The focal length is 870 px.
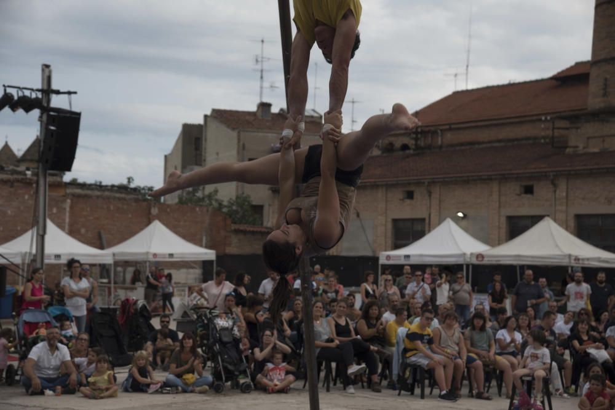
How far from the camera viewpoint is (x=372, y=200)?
35938mm

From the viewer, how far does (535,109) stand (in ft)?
120

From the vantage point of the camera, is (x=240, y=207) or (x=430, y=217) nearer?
(x=430, y=217)

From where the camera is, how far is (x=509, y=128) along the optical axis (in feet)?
121

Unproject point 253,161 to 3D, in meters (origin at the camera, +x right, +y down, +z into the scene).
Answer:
(-0.31, -0.25, 5.11)

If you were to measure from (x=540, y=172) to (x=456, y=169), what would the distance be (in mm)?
4225

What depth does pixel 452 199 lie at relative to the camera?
33.2 meters

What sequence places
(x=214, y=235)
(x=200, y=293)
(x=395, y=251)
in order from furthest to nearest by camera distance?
(x=214, y=235)
(x=395, y=251)
(x=200, y=293)

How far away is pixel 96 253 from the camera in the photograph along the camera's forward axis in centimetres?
1883

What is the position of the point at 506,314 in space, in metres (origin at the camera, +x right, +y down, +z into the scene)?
(2.96, 1.63, 12.98)

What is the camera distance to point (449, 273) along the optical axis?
16.4 metres

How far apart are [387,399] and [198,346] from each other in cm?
294

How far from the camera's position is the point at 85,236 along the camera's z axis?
95.9ft

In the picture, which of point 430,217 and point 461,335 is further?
point 430,217

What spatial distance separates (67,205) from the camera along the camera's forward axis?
28.6 metres

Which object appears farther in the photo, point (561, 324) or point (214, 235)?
point (214, 235)

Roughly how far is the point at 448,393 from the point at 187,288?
1388 cm

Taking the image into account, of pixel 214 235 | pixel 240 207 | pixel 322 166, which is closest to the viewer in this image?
pixel 322 166

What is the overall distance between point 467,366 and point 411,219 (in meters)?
23.4

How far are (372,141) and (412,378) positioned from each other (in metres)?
7.45

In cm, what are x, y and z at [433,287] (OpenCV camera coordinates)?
(229, 151, 1594)

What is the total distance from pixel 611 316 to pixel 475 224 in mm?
20737

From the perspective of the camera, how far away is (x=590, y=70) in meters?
33.4
